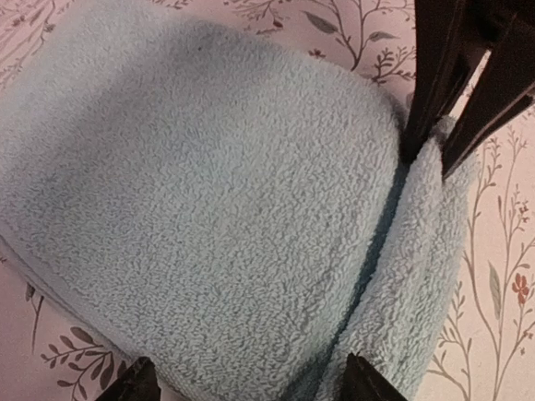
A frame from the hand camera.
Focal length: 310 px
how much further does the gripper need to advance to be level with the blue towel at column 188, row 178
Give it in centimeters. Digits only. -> 6.1
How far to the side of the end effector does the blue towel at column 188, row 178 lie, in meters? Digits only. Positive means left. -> 0.026
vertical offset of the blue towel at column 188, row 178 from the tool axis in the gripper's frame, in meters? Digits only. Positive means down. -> -0.045
